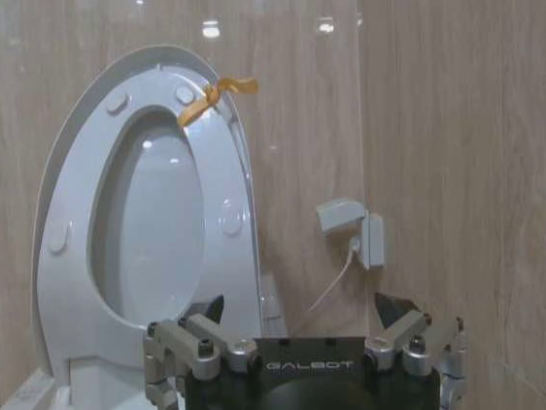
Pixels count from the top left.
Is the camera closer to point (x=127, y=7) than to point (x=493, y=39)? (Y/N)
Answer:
N.
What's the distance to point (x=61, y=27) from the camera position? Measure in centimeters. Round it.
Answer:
86 cm.
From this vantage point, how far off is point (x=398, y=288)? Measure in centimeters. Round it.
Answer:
68 cm.
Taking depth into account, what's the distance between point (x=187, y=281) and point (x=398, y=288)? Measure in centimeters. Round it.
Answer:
45 cm.
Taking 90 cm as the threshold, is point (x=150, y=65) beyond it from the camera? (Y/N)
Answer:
N.
